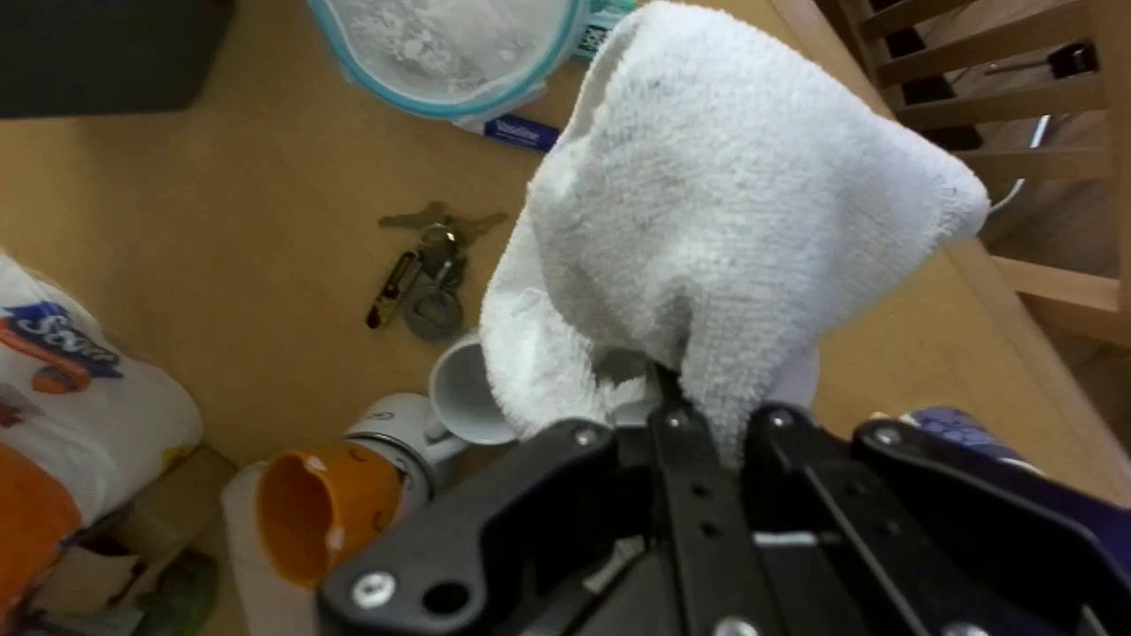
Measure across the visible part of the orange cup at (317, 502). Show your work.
Actual span ≈ 9.2 cm
Edge pixels: (264, 546), (378, 455)
Span in pixels = √((378 - 264)² + (546 - 455)²) = 146 px
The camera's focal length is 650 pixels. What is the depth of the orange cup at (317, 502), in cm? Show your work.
Distance from the camera = focal length × actual span / span in pixels = 650 × 9.2 / 146 = 41.0 cm
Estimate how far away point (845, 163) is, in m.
0.130
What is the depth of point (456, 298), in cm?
50.5
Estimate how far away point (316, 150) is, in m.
0.483
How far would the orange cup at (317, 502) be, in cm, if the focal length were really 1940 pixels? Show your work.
Distance from the camera = focal length × actual span / span in pixels = 1940 × 9.2 / 146 = 122.2 cm
